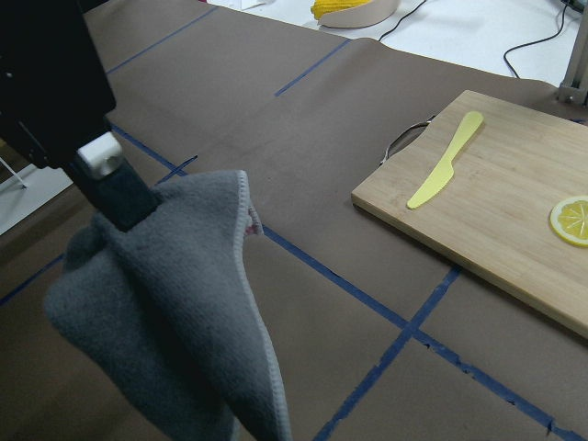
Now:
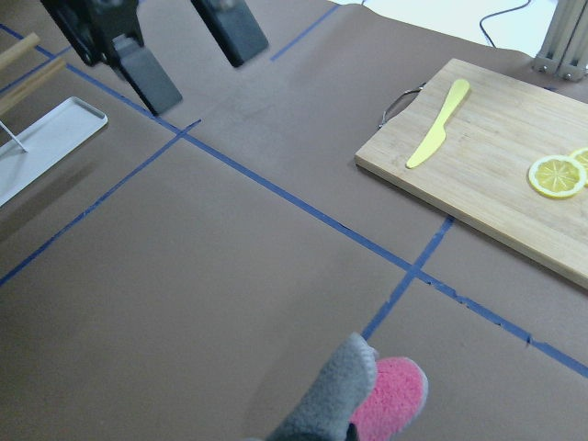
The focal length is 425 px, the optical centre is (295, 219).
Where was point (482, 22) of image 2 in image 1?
[507, 54]
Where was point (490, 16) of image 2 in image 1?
[515, 48]
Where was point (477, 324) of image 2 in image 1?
[484, 401]
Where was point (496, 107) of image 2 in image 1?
[514, 142]
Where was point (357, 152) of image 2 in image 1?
[354, 191]
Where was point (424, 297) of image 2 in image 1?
[420, 362]
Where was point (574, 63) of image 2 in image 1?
out of view
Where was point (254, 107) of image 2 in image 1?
[252, 143]
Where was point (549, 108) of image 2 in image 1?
[576, 142]
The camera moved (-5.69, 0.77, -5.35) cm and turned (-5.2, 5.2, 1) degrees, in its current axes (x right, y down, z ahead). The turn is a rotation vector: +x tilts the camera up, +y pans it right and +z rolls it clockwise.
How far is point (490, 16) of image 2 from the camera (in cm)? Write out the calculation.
Match in image 1: (515, 48)
Lens distortion: small
Corrected for the turn = (515, 48) rotated by (5.2, -5.2, -1) degrees = (473, 6)
Shift in x = 473 - 490 = -17 px
Pixels from centre = 473 - 295 = 178 px
Depth = (focal length × move right - pixels from centre × move ahead) / shift = (425 × (-5.69) - 178 × (-5.35)) / (-17) = (-2418.25 - (-952.3)) / (-17) = -1465.95 / (-17) = 86.2 cm
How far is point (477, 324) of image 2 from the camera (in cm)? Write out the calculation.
Match in image 1: (484, 401)
Lens distortion: small
Corrected for the turn = (484, 401) rotated by (5.2, -5.2, -1) degrees = (437, 349)
Shift in x = 437 - 477 = -40 px
Pixels from centre = 437 - 295 = 142 px
Depth = (focal length × move right - pixels from centre × move ahead) / shift = (425 × (-5.69) - 142 × (-5.35)) / (-40) = (-2418.25 - (-759.7)) / (-40) = -1658.55 / (-40) = 41.5 cm
